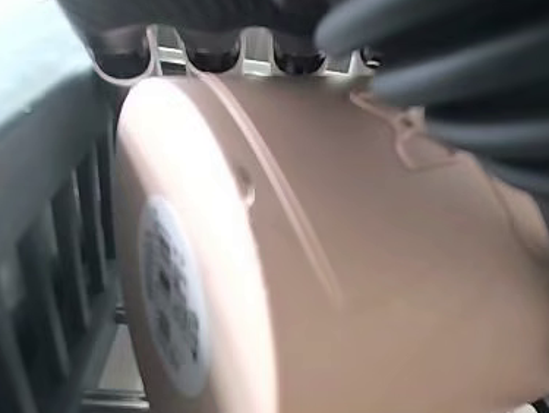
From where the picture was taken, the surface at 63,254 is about 4.3 inches away.
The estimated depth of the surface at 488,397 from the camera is 3.1 inches.
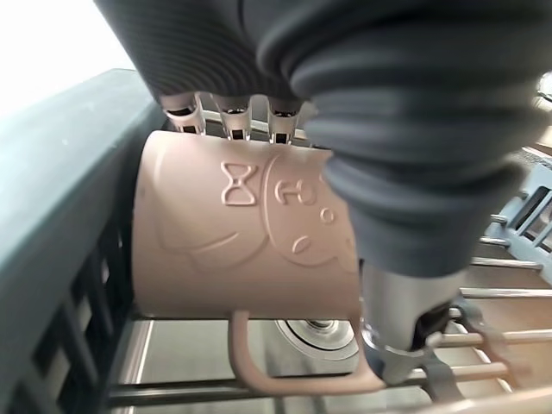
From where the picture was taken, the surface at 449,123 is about 1.8 inches away.
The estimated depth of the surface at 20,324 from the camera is 2.1 inches.
